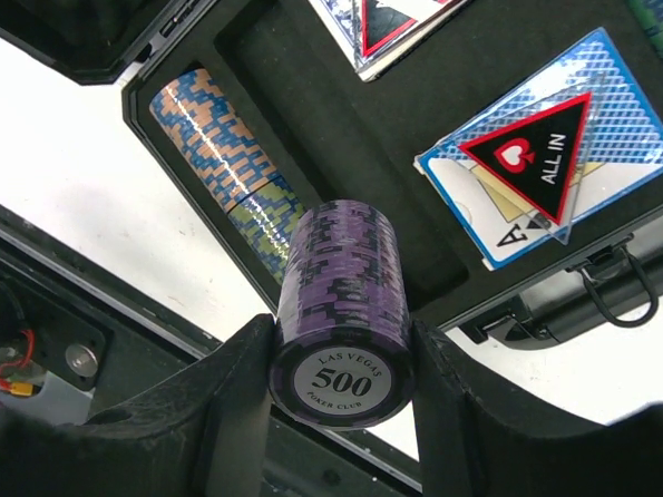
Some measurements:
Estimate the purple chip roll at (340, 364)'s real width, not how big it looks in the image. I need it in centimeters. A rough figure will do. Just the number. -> 4
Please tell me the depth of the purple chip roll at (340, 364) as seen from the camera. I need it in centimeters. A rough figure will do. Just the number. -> 12
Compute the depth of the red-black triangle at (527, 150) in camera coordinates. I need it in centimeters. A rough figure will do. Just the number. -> 20
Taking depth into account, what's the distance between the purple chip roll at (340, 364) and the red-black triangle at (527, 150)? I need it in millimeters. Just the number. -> 135
